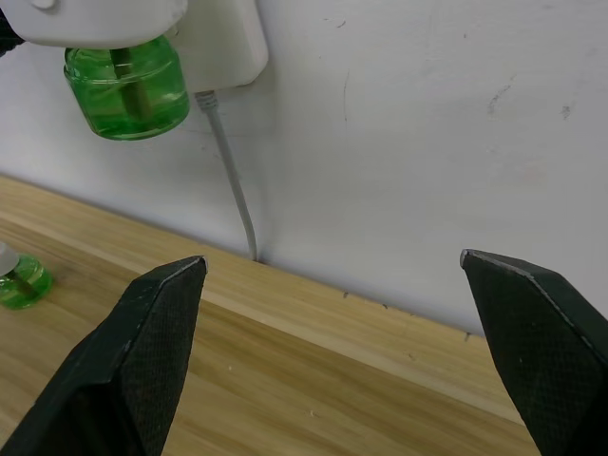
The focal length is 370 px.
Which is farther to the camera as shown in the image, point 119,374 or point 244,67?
point 244,67

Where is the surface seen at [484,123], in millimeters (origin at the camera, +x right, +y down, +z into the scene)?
(89, -52, 182)

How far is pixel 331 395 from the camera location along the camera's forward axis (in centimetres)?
24.8

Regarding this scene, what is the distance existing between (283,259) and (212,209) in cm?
7.9

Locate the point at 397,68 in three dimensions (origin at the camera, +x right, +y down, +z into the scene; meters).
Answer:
(0.047, -0.079, 0.183)

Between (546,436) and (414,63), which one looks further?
(414,63)

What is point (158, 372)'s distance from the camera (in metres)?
0.07

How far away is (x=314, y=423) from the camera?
0.24m

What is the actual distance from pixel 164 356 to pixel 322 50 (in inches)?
6.83

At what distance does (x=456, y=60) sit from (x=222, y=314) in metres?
0.24

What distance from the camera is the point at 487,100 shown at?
17.4 centimetres

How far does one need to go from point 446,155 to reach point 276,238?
16.7 cm

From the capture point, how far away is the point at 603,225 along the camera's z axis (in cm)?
18.9

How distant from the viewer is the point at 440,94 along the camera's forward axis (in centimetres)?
18.2

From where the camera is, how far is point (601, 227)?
19.0 centimetres

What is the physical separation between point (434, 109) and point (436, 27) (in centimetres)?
3.9

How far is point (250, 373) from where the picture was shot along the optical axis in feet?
0.86

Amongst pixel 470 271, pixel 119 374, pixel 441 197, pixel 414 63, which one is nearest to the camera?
pixel 119 374

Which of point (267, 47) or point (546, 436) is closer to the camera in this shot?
point (546, 436)

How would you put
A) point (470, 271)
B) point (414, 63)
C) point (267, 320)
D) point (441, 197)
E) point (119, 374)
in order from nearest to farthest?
point (119, 374), point (470, 271), point (414, 63), point (441, 197), point (267, 320)

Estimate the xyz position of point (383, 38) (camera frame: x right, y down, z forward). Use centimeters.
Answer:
(3.8, -9.0, 17.6)

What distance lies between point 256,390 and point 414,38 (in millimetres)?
232

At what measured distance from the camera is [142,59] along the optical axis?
138mm
